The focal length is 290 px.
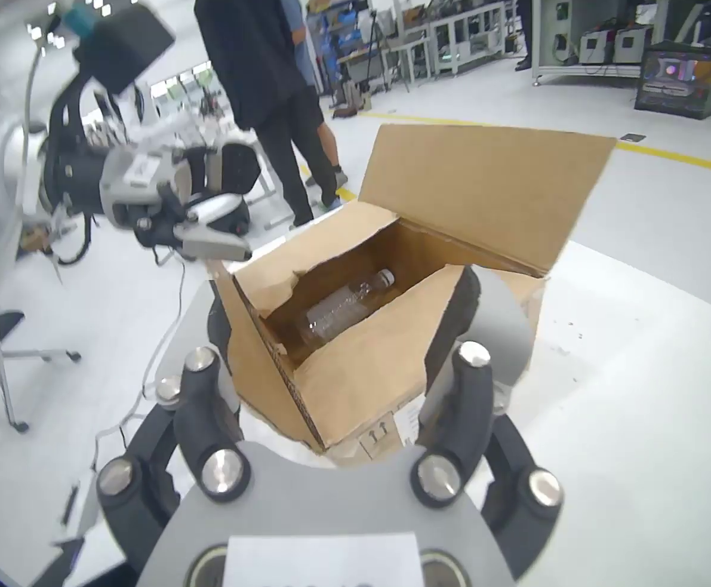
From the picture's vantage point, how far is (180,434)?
6.5cm

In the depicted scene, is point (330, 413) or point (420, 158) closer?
point (330, 413)

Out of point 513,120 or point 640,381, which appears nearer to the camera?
point 640,381

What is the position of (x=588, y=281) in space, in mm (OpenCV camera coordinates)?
(339, -16, 422)

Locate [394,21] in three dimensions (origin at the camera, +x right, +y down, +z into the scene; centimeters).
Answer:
(55.6, -378.0, 369.2)

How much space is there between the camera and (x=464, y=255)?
31.9cm

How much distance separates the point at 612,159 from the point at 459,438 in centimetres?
232.8

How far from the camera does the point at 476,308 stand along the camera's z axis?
0.087 meters

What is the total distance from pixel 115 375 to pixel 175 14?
18.806ft

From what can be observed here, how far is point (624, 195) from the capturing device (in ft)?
4.640

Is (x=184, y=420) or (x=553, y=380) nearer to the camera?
(x=184, y=420)

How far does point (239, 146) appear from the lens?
0.837 feet

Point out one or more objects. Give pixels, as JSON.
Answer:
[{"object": "clear plastic bottle", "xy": [345, 308]}]

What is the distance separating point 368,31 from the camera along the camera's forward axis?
370.7 cm

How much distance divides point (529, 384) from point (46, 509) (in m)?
1.842

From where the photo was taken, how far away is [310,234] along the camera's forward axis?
0.421 meters

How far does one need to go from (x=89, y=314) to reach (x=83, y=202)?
8.463 ft

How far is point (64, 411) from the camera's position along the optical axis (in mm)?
1394
